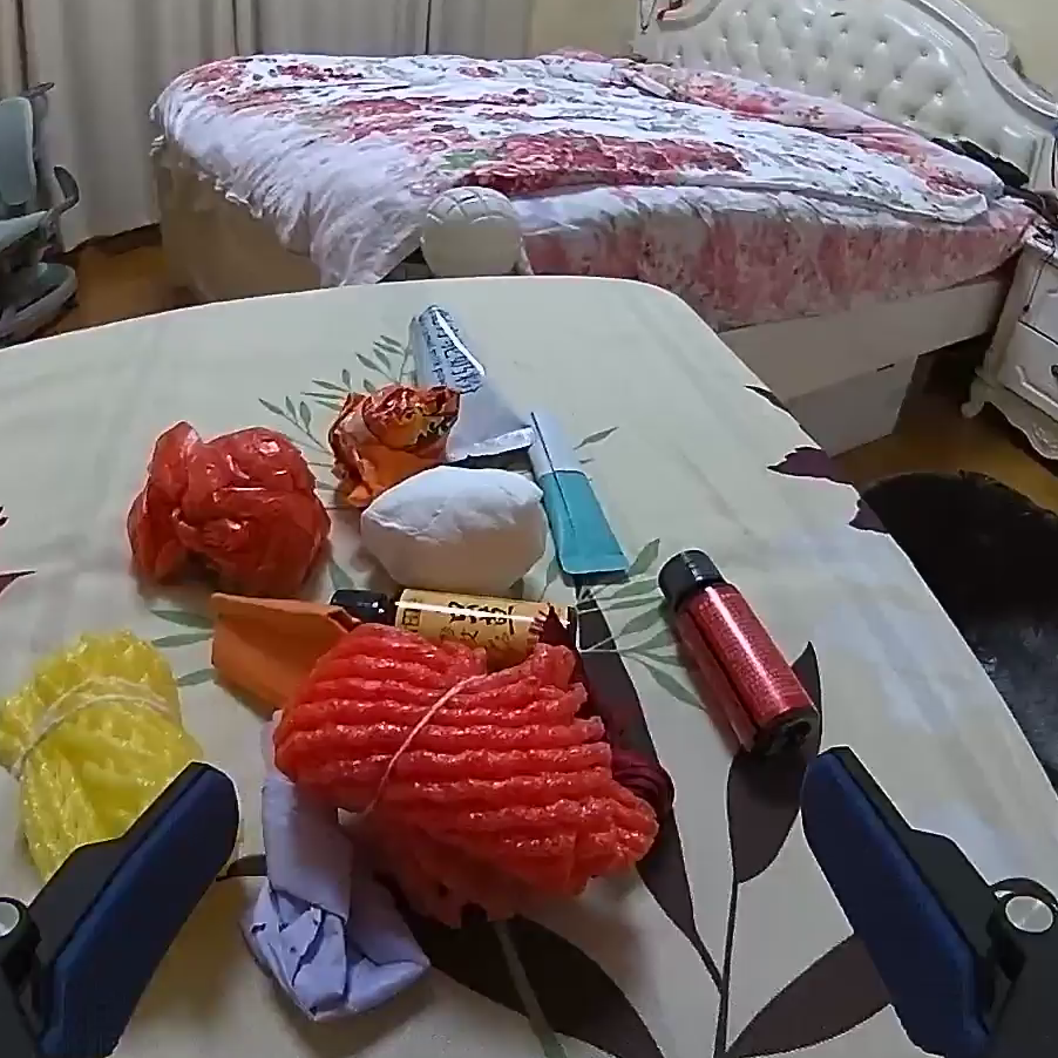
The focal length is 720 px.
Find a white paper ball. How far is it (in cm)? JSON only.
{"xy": [450, 526], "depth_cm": 21.3}
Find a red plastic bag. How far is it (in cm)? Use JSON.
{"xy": [236, 504], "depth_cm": 21.0}
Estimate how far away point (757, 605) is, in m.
0.245
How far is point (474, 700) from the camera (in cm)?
14.3
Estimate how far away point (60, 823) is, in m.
0.126
